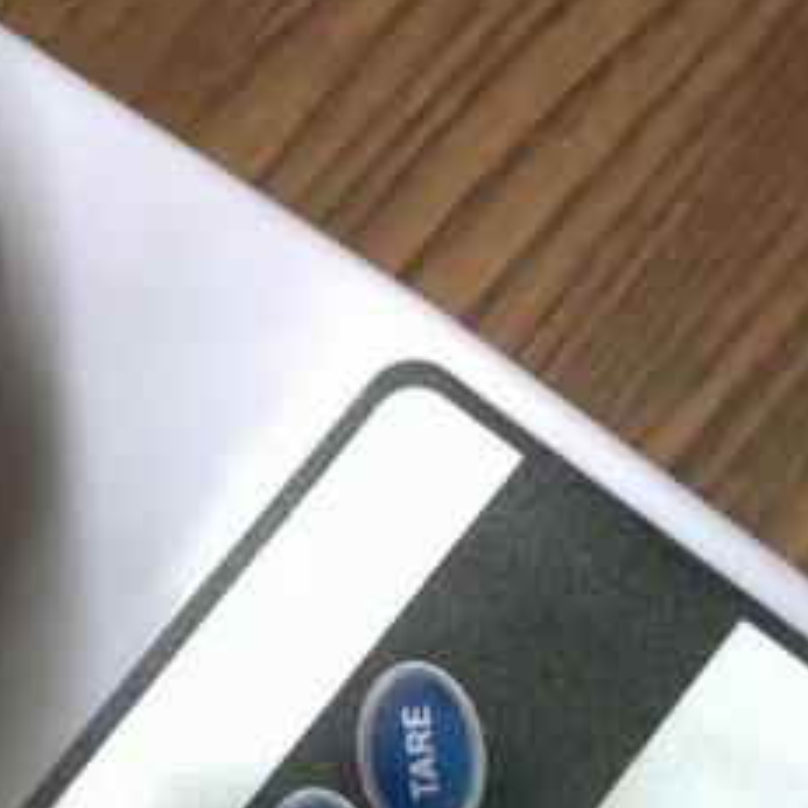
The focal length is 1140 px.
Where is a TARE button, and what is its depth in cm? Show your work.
Position in the image: (421, 757)
Opposite edges: (358, 753), (484, 753)
Apparent span = 484 - 358 = 126 px
True span ~ 1.1 cm
Distance from the camera = focal length * true span / apparent span = 1140 * 1.1 / 126 = 10.0 cm
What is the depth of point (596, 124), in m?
0.133
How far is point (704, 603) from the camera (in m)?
0.101
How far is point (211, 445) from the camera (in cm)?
10.8
